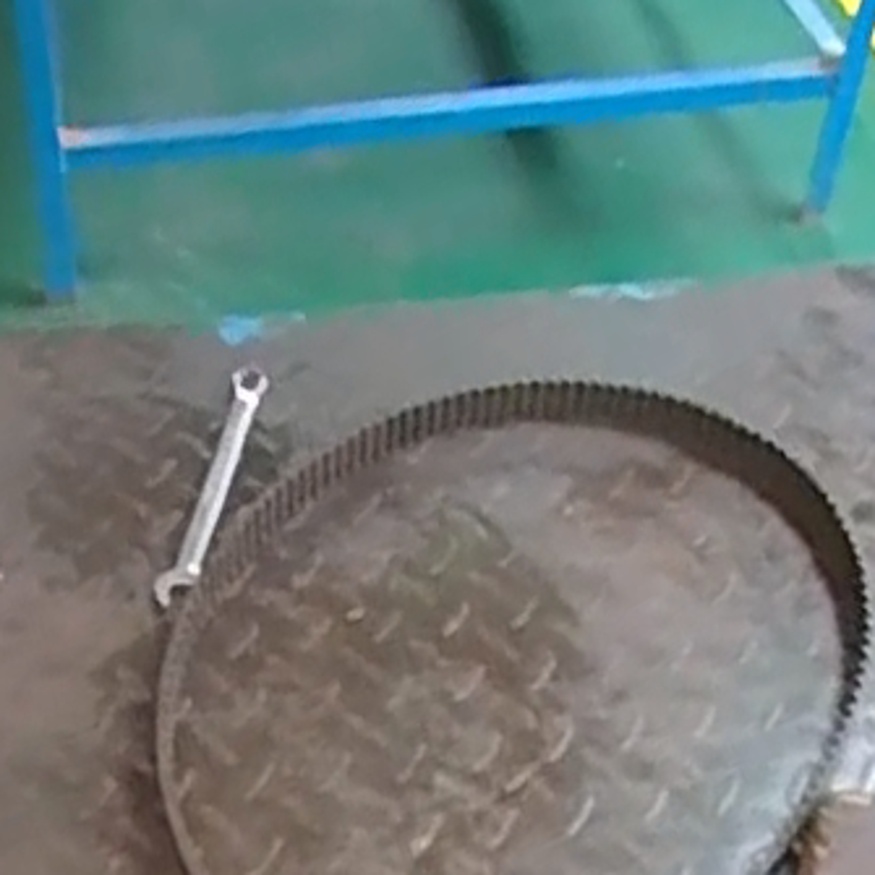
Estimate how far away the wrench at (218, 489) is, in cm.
91.1
